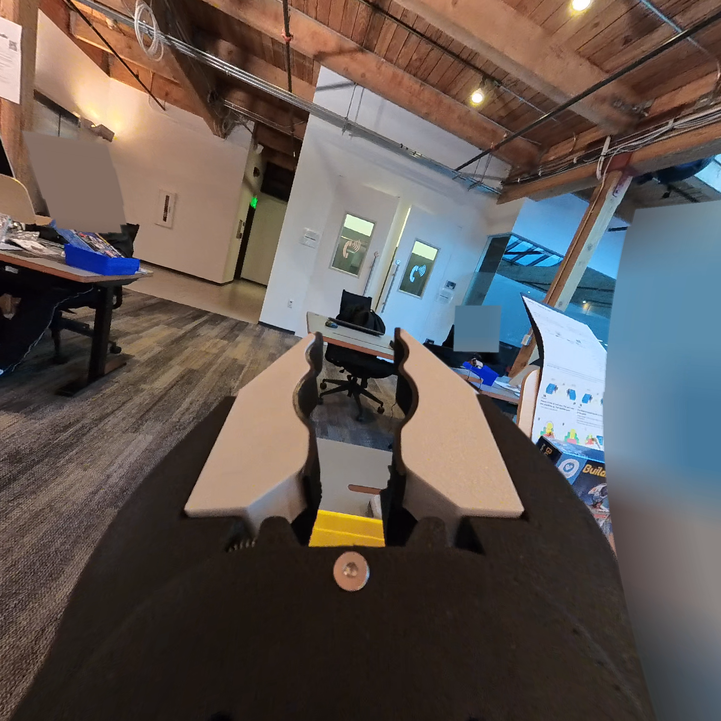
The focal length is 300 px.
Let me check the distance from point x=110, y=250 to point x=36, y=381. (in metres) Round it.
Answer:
0.86
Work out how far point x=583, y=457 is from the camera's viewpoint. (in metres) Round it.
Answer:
0.58
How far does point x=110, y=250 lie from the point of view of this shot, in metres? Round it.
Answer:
1.72
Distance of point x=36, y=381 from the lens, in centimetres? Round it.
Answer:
173
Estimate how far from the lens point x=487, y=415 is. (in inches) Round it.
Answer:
3
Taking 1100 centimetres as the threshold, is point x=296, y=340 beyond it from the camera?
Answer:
No
